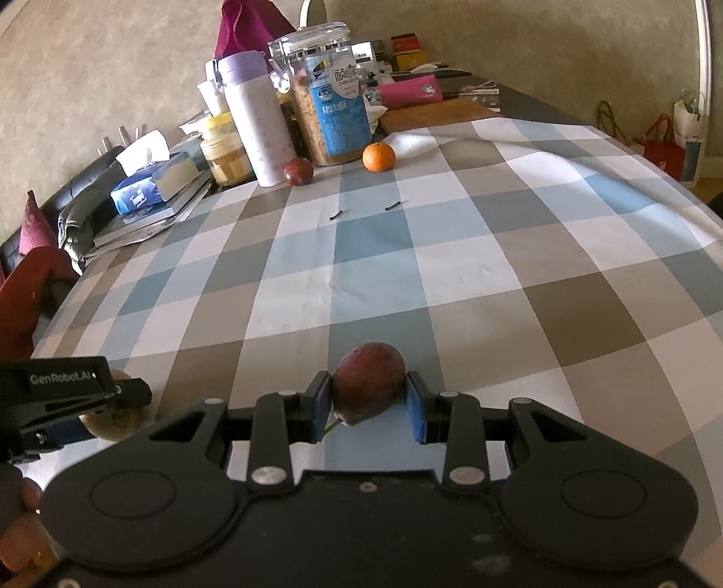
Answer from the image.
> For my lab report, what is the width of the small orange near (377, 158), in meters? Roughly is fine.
0.04 meters
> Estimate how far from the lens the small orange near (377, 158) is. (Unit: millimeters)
371 millimeters
